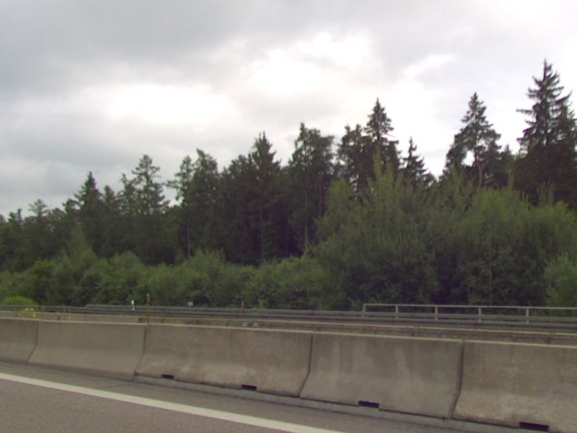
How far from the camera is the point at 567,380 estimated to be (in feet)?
7.92

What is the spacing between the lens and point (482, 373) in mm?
2622

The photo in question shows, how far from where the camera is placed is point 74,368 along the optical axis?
1182 centimetres

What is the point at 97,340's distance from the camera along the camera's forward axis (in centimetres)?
1172

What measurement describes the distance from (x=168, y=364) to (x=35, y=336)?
167 inches

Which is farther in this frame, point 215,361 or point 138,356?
point 138,356

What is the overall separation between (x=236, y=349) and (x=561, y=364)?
7.23 m

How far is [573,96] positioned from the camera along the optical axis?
2.53 metres

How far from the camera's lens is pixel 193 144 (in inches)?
162

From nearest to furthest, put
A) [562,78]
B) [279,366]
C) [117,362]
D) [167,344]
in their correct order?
[562,78] → [279,366] → [167,344] → [117,362]

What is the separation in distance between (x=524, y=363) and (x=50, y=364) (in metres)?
11.4

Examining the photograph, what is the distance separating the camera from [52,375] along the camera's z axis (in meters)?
12.1

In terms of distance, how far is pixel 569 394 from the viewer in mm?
2383

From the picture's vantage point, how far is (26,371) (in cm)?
1271

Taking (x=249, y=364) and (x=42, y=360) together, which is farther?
(x=42, y=360)

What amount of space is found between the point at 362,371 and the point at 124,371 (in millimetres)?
4595

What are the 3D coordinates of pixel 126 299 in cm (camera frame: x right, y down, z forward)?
(-1841, 919, 8007)

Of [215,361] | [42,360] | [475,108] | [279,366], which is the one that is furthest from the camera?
[42,360]

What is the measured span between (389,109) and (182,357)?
25.2ft

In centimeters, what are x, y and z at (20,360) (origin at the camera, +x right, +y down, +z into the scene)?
(-503, 265, 1326)

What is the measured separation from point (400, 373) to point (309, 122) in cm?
464

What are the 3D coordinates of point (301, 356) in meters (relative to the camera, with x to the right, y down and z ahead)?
(0.16, 1.67, 8.44)

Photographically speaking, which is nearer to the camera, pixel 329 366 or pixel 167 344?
pixel 329 366
